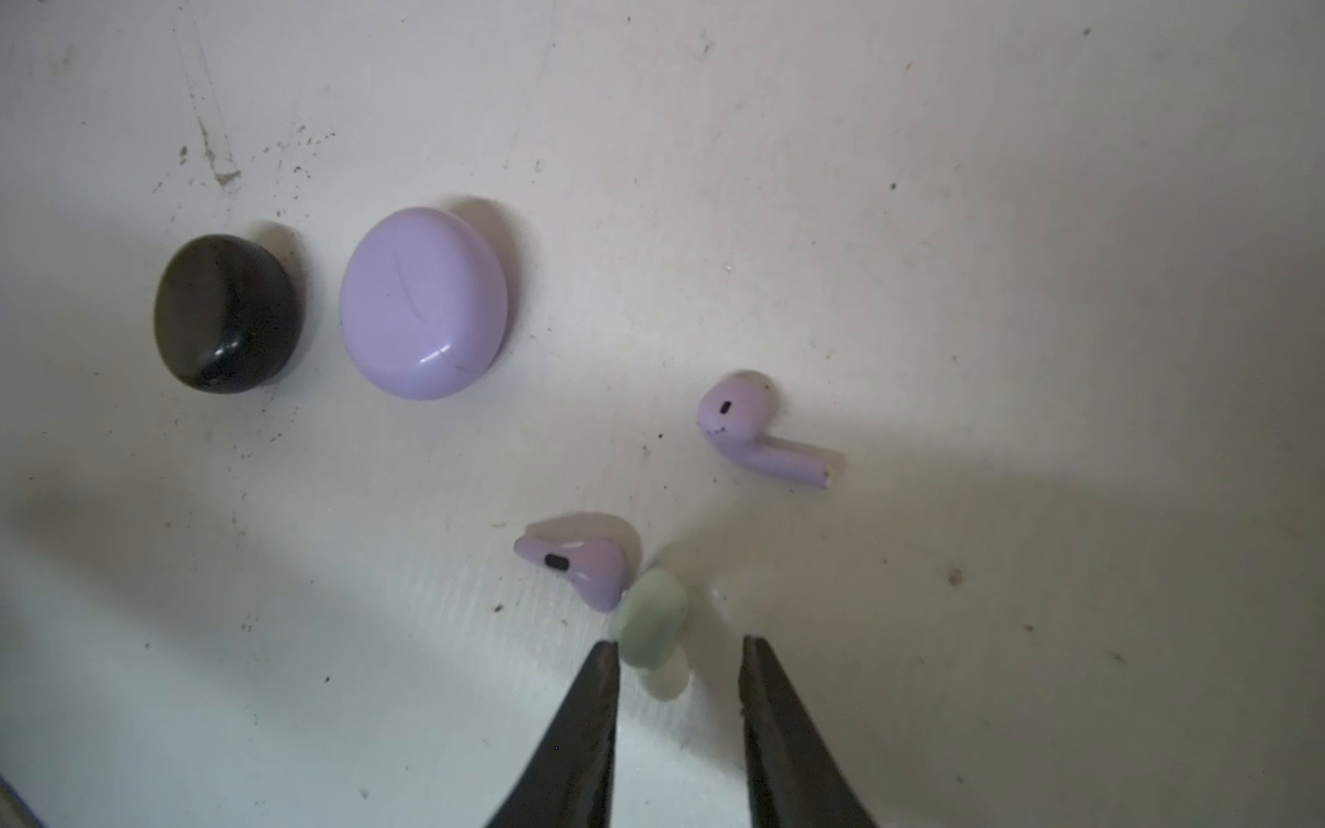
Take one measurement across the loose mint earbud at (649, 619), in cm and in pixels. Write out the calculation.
Actual span ≈ 1.7 cm
Endpoints: (622, 602), (680, 639)
Apparent span = √((680 - 622)² + (639 - 602)²) = 69 px
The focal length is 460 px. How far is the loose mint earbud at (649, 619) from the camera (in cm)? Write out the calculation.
Depth = focal length · actual span / apparent span = 460 · 1.7 / 69 = 11.3 cm
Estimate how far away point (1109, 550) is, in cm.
9.0
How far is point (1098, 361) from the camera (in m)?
0.092
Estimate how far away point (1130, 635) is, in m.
0.089
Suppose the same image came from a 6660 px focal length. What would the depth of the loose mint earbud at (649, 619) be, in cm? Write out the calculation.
Depth = focal length · actual span / apparent span = 6660 · 1.7 / 69 = 164.1 cm
